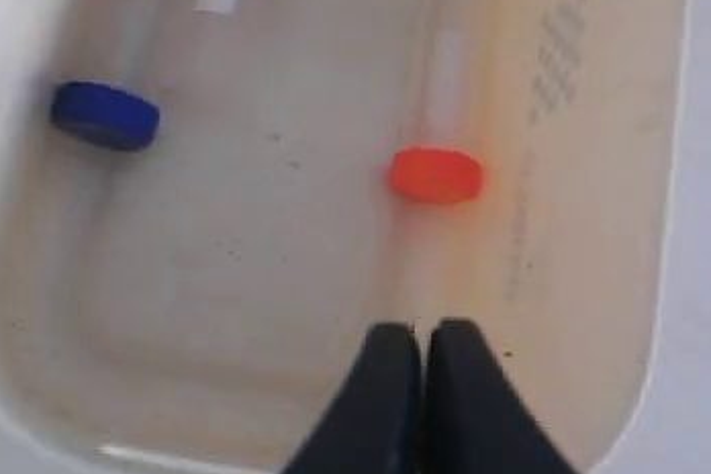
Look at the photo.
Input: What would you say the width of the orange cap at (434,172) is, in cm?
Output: 2.3cm.
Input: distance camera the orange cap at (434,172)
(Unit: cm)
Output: 37.6cm.
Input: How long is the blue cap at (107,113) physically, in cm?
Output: 3.5cm.
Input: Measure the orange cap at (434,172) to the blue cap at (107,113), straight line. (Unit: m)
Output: 0.118m.
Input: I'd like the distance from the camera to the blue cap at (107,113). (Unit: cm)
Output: 33.9cm.
